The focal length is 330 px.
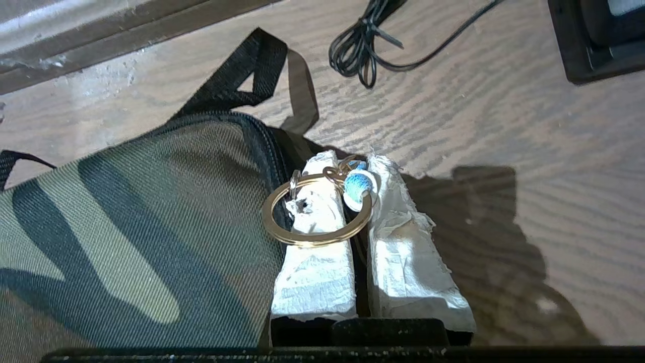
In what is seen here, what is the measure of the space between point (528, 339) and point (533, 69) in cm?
23.6

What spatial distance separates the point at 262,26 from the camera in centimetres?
34.6

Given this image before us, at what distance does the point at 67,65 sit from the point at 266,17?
244 mm

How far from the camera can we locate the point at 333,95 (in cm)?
32.4

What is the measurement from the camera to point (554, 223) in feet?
0.898

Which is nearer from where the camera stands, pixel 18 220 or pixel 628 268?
pixel 18 220

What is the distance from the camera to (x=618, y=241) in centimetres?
26.3

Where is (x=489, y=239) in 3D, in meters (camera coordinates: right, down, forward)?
(0.147, 0.050, 0.284)

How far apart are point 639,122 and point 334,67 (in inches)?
10.47

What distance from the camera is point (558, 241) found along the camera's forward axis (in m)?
0.272

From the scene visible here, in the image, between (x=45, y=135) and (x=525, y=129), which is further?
(x=45, y=135)

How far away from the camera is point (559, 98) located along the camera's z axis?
0.278m

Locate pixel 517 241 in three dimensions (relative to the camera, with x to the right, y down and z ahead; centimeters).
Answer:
(16.9, 5.1, 27.9)

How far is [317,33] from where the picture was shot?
332mm

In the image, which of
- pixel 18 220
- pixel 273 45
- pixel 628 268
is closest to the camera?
pixel 18 220

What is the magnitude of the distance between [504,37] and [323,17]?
176 millimetres

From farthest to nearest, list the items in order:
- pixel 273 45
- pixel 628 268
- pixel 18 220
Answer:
pixel 273 45 → pixel 628 268 → pixel 18 220

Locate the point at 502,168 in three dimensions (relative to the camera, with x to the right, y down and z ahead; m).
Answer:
(0.159, -0.013, 0.286)

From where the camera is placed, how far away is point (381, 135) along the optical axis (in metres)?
0.311

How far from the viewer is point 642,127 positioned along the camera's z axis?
26.4 cm

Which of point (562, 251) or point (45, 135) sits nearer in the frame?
point (562, 251)

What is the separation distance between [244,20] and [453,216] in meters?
0.297

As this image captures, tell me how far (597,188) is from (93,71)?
54.1 centimetres
